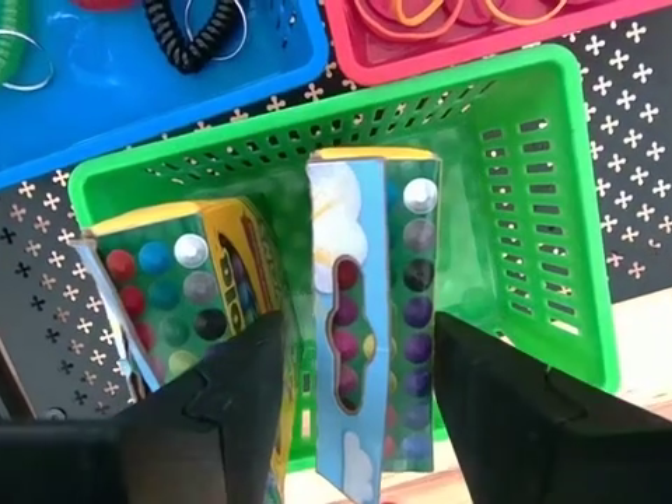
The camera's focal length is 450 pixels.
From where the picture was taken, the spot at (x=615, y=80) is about 186mm away.
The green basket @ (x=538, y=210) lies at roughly 152mm from the camera.
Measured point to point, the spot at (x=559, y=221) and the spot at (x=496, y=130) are 42mm apart.
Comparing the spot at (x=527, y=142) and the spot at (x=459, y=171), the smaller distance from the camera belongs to the spot at (x=527, y=142).
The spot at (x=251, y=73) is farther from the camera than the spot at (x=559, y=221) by 35mm.
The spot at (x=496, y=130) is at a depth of 164mm.
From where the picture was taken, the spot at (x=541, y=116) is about 139mm away.
